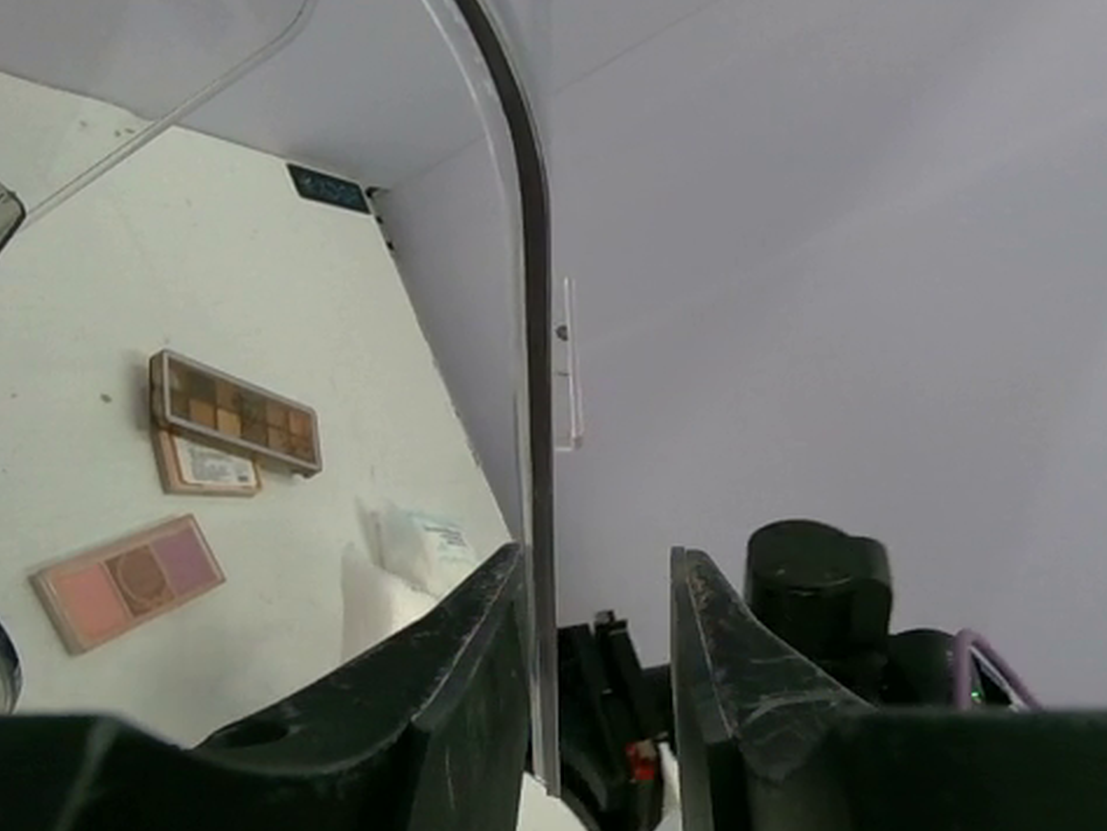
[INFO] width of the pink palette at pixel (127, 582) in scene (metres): 0.05
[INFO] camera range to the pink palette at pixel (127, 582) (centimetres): 49
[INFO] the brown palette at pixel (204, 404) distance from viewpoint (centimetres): 58
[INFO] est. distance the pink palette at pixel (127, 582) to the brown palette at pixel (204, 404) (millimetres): 132
